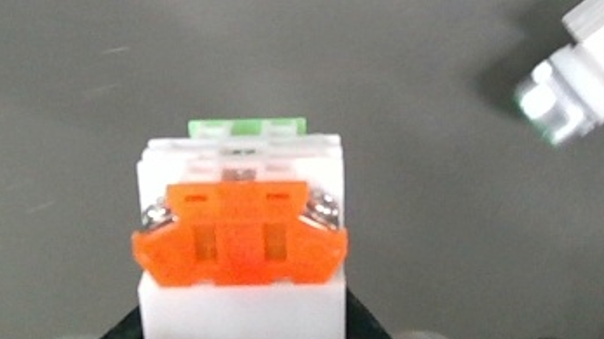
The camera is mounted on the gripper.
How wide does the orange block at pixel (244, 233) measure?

About 1.8 centimeters

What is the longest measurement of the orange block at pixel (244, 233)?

About 3.5 centimeters

